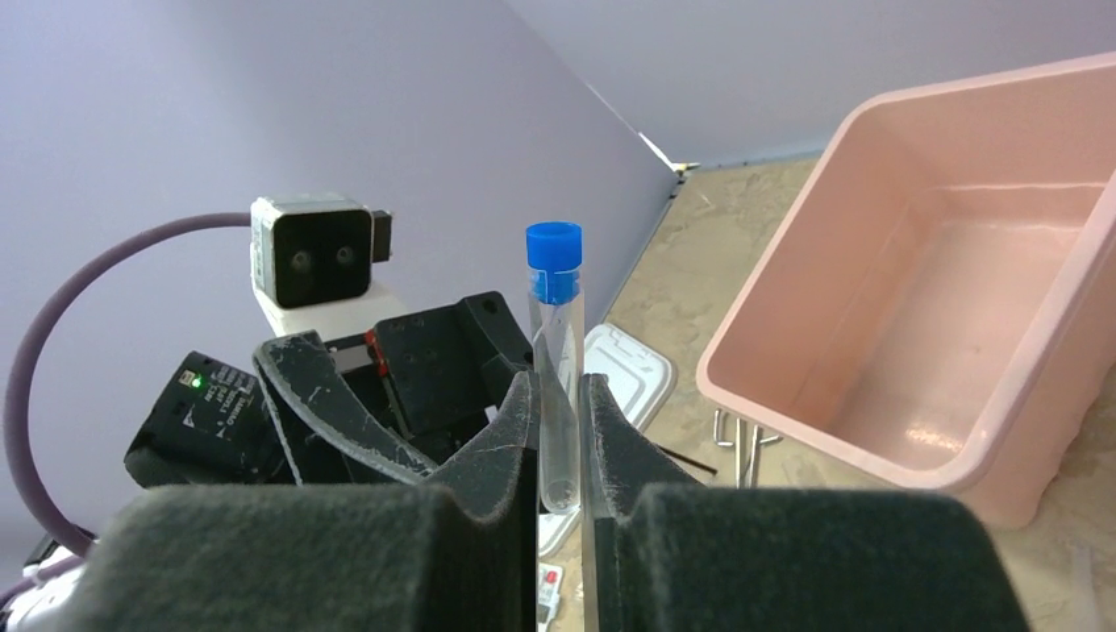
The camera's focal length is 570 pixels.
**Can the hand, opened 30 millimetres, get around the blue cap? True or false?**
true

**How long is the blue cap from one end to the other? No need to be exact.**
19 millimetres

**What depth does the camera see the blue cap at? No need to be exact.**
127 millimetres

**Distance of the tub located at x=912, y=348 relative to the blue cap located at x=552, y=236? No need to be exact.**
465 millimetres

